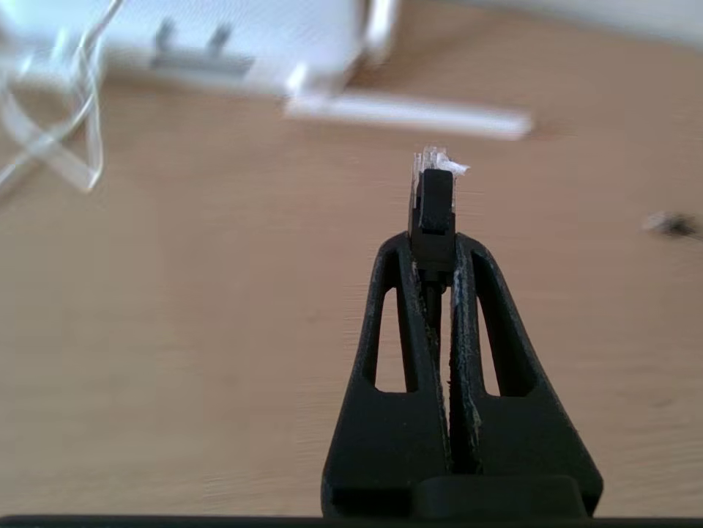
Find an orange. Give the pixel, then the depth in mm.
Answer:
This photo doesn't show any orange.
Do you see a router anywhere? Write 1 for yes and 0 for no.
Answer:
1
